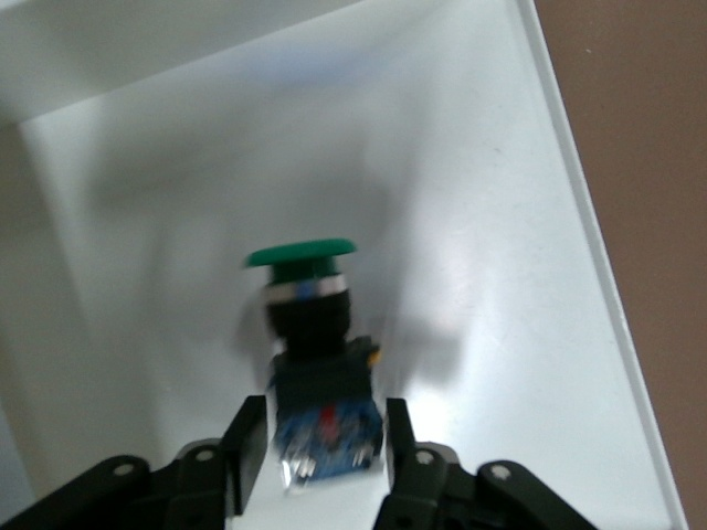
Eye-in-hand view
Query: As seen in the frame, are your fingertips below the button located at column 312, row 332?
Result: Yes.
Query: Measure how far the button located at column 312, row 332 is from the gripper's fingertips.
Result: 0.039 meters.
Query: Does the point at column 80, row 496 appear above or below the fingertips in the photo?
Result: Below.
